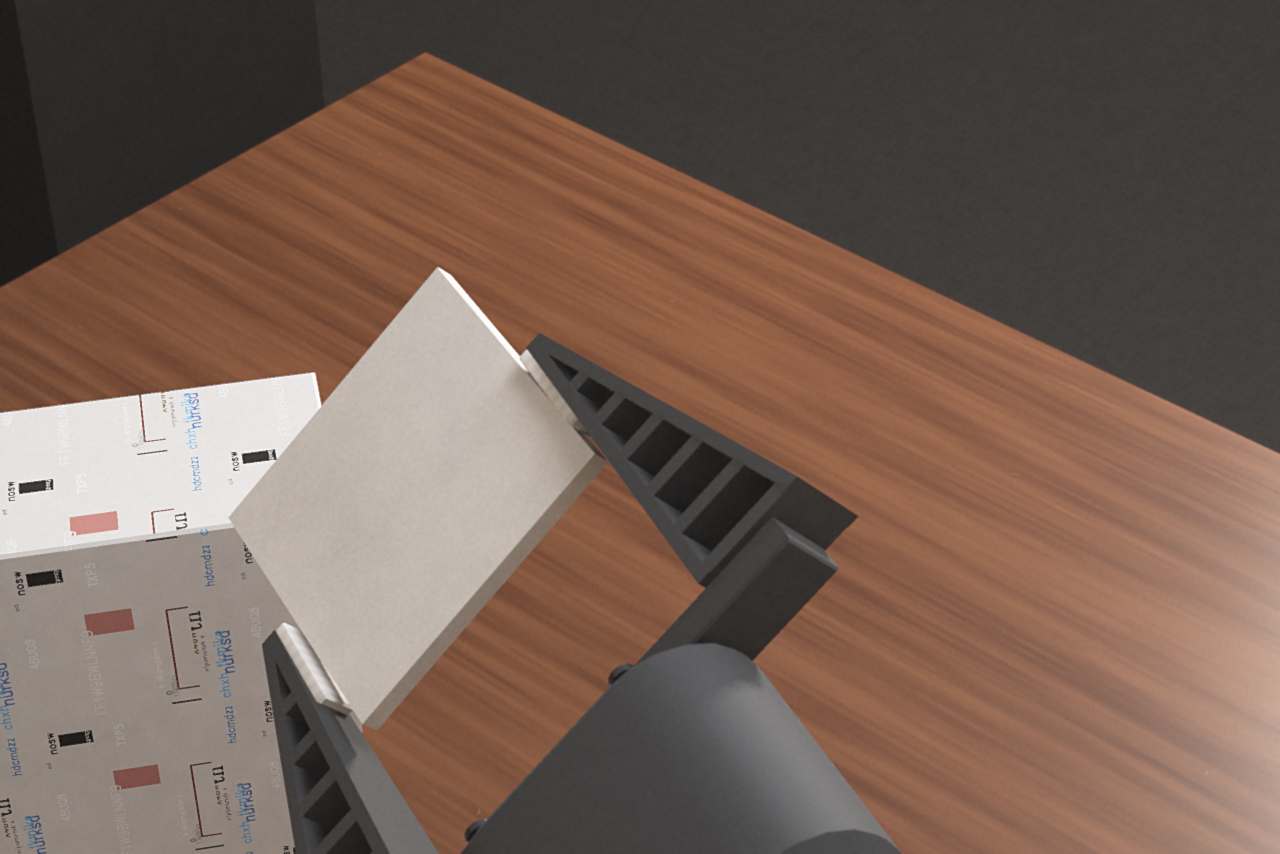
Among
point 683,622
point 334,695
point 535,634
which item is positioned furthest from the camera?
point 535,634

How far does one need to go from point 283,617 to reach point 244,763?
48 mm

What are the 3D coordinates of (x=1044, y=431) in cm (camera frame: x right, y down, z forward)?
(14.7, 0.2, 94.7)

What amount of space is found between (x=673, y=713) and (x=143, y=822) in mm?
286

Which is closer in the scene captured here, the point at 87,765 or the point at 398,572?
the point at 398,572

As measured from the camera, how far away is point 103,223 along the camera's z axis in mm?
2155

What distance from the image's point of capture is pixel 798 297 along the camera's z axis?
1.012m

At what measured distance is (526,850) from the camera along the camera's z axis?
395 millimetres

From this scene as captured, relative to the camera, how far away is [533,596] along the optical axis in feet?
2.881

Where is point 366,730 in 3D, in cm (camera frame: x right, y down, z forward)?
(-8.7, 9.7, 82.9)

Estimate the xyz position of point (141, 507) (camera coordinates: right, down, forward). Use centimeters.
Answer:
(-11.4, 1.8, 59.2)

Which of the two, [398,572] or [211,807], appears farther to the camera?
[211,807]

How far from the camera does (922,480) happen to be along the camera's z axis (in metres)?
0.925

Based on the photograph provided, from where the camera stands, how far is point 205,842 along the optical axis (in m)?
0.649

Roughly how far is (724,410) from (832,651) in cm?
13.2

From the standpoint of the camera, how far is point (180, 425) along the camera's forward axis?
0.616 metres

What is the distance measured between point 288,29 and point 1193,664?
4.982ft

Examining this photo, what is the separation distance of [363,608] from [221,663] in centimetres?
16.3

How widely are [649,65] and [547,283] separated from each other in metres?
1.753

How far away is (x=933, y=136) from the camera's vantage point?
8.636 feet

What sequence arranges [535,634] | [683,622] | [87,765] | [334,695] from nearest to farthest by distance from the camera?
[683,622] → [334,695] → [87,765] → [535,634]

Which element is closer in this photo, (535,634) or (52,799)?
(52,799)

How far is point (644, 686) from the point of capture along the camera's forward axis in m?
0.394
